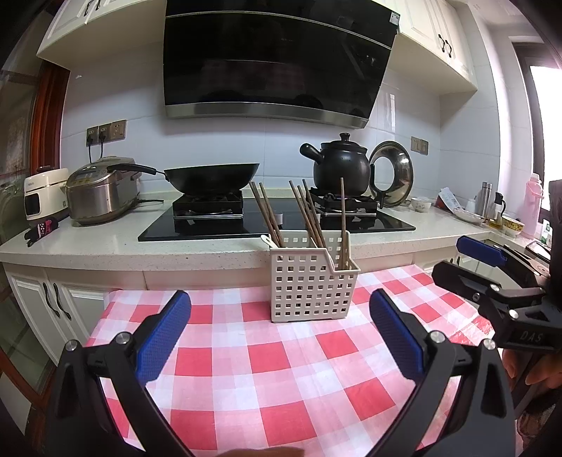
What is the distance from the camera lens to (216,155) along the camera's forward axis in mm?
894

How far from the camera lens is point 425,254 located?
1.912 ft

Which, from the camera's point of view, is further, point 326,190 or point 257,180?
point 257,180

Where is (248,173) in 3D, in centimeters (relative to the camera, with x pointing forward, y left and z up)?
(60.1, 9.1, 16.7)

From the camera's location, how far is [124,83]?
65.1 cm

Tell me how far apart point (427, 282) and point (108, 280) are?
81.1 centimetres

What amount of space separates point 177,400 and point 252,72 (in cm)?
93.6

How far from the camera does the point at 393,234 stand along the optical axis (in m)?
0.556

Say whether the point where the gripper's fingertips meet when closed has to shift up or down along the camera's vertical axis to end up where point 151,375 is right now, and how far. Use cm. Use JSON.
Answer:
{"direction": "down", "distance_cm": 1.9}

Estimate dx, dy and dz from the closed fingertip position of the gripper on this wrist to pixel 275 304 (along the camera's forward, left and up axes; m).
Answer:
(0.214, 0.007, -0.085)

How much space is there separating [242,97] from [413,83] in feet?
3.630

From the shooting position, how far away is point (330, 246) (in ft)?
1.317

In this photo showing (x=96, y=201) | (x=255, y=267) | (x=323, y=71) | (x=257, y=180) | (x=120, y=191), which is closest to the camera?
(x=255, y=267)

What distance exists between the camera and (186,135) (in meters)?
0.833

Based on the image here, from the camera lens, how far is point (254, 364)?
26.9cm

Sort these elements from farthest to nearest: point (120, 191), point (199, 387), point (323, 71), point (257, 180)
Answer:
point (257, 180)
point (323, 71)
point (120, 191)
point (199, 387)

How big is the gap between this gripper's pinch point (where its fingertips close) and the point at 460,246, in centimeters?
19.5

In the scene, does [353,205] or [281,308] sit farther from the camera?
[353,205]

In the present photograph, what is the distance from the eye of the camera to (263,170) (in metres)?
0.964

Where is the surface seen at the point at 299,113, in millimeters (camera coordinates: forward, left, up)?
(822, -79, 501)

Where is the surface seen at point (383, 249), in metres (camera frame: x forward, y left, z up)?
(0.498, -0.258, -0.044)

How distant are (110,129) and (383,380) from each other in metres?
1.281

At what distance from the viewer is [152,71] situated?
0.675 metres

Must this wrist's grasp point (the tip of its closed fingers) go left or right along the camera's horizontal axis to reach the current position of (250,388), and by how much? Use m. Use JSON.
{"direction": "left", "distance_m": 0.039}

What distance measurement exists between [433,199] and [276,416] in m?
1.524

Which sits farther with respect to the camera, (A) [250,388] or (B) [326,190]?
(B) [326,190]

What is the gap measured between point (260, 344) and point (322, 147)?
64.3cm
